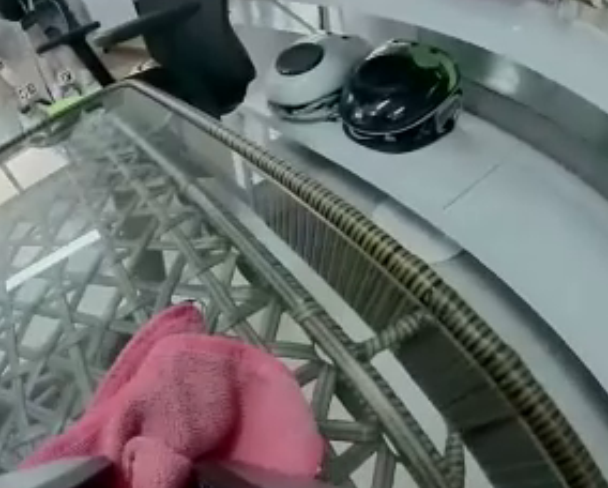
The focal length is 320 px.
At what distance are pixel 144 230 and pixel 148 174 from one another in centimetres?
6.7

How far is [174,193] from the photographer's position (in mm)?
223

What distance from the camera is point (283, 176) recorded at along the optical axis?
208 mm

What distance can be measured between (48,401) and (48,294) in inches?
3.05

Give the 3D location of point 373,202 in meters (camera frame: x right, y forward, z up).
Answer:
(0.227, 1.133, 0.135)

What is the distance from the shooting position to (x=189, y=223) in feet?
0.664

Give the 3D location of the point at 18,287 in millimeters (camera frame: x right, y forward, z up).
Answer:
(-193, 160, -25)

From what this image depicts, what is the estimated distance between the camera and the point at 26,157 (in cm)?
28.6

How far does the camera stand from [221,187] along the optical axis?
22.4cm

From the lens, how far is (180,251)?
18.6 centimetres

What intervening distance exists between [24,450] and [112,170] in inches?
9.38

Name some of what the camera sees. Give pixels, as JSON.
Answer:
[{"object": "cloth", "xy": [165, 450]}]

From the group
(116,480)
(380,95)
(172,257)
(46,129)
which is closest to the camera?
(116,480)

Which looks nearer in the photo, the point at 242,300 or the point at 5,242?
the point at 242,300

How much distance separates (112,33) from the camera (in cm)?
48.9

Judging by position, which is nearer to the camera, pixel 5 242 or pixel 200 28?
pixel 5 242

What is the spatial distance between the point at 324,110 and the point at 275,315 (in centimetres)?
113.2

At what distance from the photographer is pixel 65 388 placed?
12.0cm
